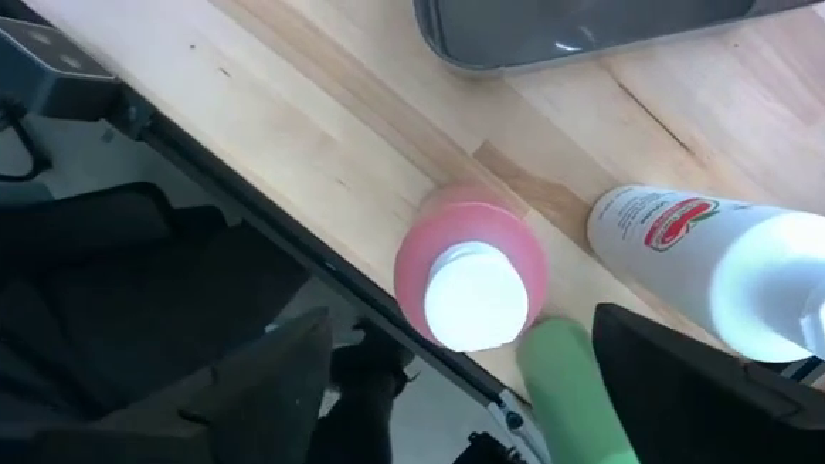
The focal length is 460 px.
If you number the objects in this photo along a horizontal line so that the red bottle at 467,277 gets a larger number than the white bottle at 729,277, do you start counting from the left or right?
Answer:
right
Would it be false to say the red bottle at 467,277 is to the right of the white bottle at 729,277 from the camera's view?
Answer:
yes
